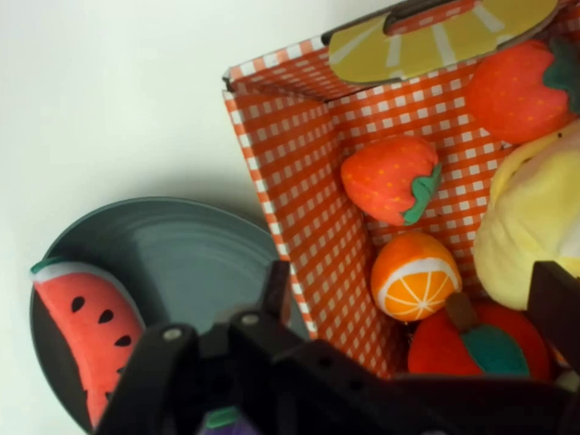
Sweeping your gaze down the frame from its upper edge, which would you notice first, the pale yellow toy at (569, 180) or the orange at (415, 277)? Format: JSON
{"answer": "the pale yellow toy"}
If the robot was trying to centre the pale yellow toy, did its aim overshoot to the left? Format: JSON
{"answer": "yes"}
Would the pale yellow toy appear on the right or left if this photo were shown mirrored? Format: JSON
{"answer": "left"}
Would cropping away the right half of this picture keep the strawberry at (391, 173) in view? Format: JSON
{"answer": "no"}
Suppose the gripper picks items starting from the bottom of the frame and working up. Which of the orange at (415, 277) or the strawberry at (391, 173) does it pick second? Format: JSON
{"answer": "the strawberry"}
